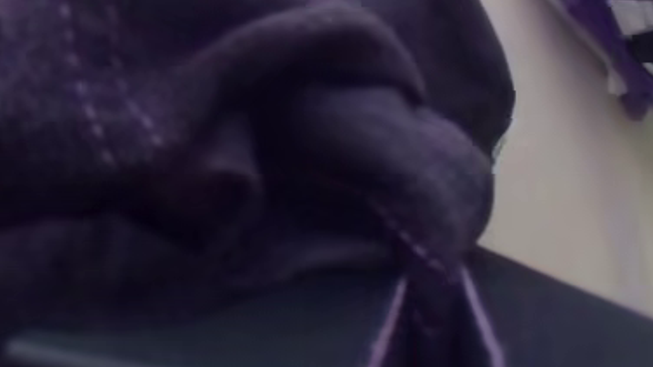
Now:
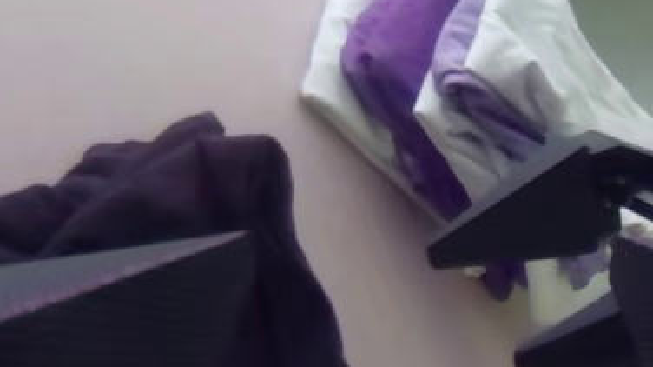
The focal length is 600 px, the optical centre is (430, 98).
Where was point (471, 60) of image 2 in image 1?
out of view
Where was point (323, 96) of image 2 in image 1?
out of view
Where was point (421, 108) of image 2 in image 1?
out of view
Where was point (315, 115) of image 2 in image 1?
out of view
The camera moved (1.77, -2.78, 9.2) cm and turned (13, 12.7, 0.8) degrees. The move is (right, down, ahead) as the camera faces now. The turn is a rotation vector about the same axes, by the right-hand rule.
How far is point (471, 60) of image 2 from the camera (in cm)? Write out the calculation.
Same point in image 1: out of view, so can't triangulate
Depth ≈ 41.1 cm
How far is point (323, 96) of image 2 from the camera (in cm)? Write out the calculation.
Same point in image 1: out of view, so can't triangulate
Depth ≈ 42.3 cm
